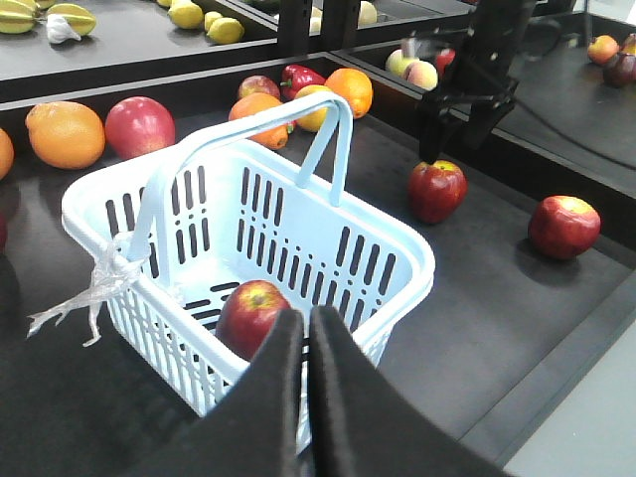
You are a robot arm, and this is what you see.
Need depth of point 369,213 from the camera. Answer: Approximately 42.3 cm
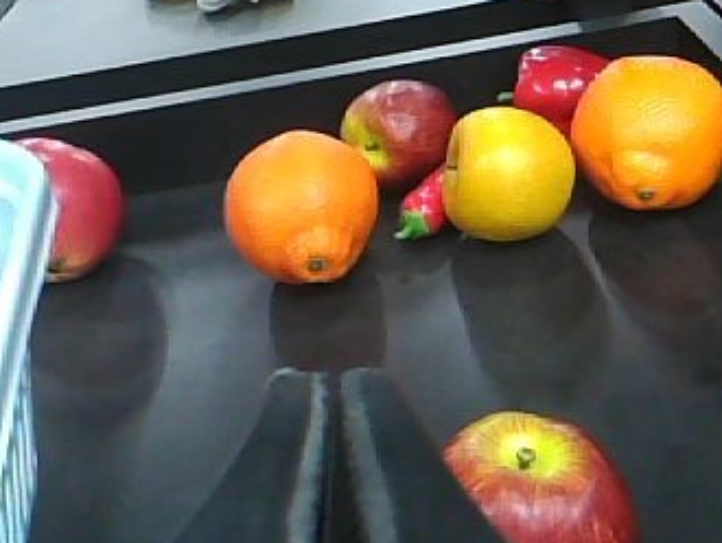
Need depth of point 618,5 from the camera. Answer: Approximately 79.7 cm
